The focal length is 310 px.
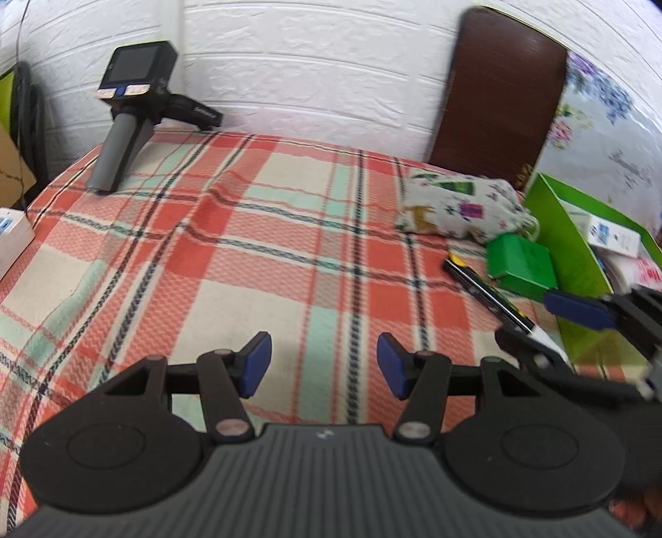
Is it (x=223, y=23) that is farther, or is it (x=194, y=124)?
(x=194, y=124)

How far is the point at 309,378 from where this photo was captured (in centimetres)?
16.6

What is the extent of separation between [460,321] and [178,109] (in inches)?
14.02

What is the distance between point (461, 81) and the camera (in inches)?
12.22

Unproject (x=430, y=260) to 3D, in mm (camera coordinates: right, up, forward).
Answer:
(90, 4, 247)

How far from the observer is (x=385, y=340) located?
12.6 centimetres

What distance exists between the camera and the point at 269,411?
0.15m

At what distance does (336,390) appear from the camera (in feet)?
0.54

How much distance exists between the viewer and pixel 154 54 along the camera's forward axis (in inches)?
9.16

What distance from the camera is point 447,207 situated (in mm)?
250

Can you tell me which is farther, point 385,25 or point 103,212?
point 385,25

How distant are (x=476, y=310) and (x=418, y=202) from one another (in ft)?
0.35

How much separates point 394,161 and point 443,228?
0.527 ft

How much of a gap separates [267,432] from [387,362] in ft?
0.23

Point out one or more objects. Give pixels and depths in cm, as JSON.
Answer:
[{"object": "marker", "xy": [488, 296], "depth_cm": 21.3}]

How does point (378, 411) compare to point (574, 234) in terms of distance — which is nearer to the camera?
point (378, 411)

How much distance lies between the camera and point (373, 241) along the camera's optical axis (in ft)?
0.83

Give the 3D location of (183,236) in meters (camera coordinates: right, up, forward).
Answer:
(-0.106, 0.022, 0.217)
